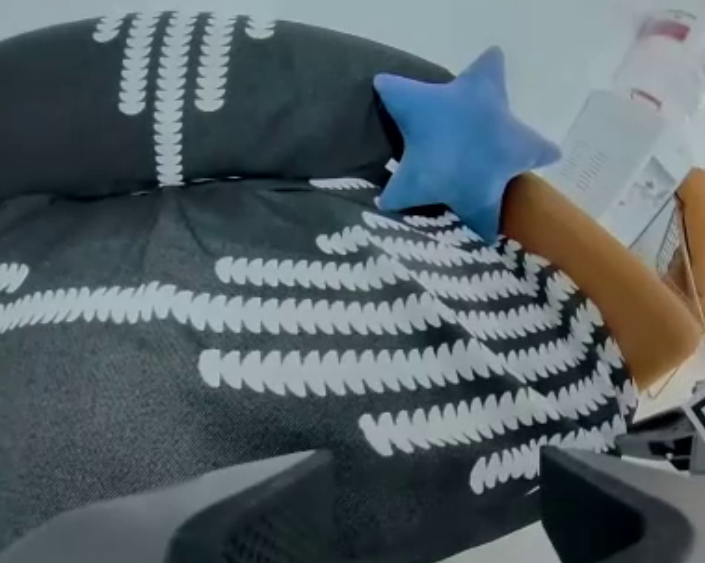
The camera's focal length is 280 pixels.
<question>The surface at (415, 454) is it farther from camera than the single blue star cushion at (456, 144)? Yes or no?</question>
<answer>No</answer>
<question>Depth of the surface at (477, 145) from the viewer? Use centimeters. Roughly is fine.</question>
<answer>40</answer>
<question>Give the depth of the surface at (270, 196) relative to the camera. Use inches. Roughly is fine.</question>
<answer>18</answer>
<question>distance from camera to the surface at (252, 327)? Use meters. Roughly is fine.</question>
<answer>0.25</answer>
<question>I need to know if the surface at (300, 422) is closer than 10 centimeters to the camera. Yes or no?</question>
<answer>No</answer>
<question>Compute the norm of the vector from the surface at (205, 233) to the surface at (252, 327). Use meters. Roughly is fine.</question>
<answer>0.16</answer>
